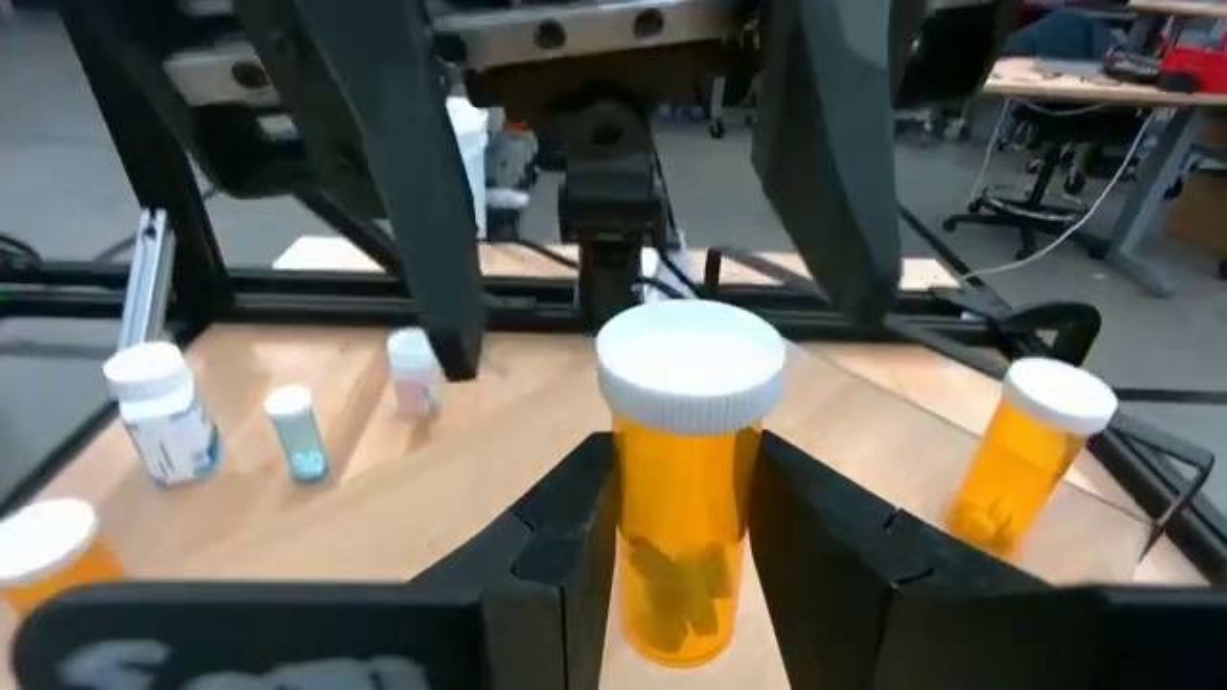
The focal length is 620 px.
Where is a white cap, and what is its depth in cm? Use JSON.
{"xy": [687, 351], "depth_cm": 8.5}
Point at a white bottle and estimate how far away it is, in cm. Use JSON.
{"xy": [173, 430], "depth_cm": 37.6}
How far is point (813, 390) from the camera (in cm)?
26.6
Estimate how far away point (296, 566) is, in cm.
18.4
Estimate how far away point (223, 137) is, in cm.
13.5
